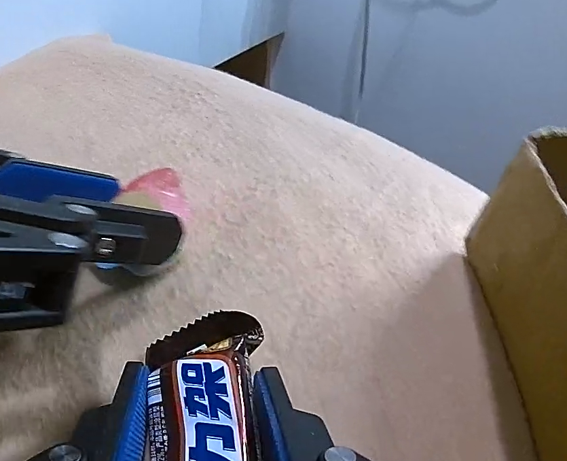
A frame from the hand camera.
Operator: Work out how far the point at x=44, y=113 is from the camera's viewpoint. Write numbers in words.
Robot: two hundred ten millimetres
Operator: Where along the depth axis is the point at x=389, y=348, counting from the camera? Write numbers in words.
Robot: one hundred thirty-nine millimetres
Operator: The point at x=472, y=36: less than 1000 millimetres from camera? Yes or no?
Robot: yes
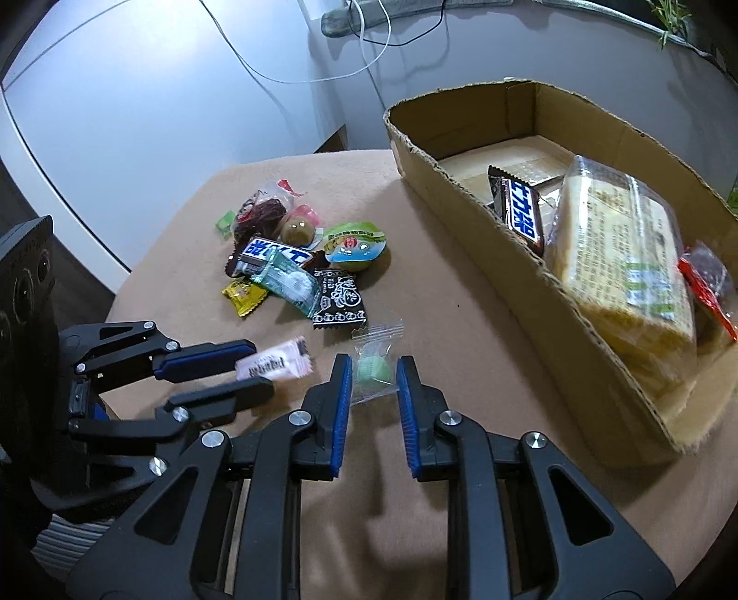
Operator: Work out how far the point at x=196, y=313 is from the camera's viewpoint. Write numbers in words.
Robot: two hundred two millimetres
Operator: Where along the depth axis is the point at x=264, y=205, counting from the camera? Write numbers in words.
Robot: two hundred four millimetres
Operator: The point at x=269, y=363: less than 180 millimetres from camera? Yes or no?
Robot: yes
